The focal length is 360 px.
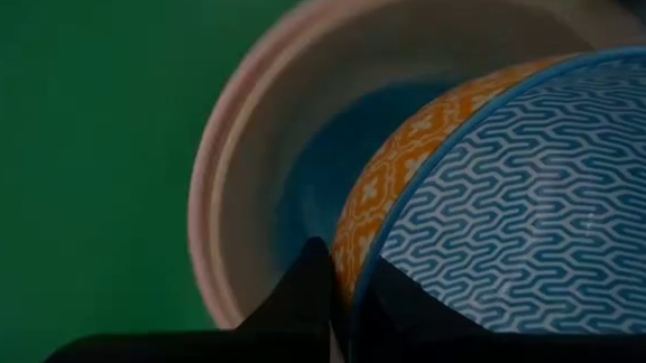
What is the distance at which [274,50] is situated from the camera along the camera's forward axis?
0.447ft

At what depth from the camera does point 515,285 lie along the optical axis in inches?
4.87

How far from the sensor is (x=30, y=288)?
210 millimetres

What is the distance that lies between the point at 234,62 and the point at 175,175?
77mm

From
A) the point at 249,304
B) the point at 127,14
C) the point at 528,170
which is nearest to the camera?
the point at 528,170

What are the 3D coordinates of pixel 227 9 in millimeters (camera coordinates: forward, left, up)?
(210, 55, 99)

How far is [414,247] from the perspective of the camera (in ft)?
0.388

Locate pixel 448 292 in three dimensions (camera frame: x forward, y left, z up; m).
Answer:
(0.122, -0.042, -0.038)

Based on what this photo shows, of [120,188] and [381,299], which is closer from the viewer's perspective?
[381,299]

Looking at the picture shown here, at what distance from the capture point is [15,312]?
0.210 metres

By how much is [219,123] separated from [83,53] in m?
0.119

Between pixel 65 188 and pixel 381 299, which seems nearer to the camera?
pixel 381 299

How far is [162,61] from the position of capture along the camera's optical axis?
8.10 inches

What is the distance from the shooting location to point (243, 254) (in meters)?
0.155

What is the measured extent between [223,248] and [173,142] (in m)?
0.099

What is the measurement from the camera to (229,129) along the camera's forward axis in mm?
138

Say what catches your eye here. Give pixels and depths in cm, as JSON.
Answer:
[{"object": "smaller bowl", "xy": [511, 201], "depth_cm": 12.1}]

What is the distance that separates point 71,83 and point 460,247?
8.37 inches
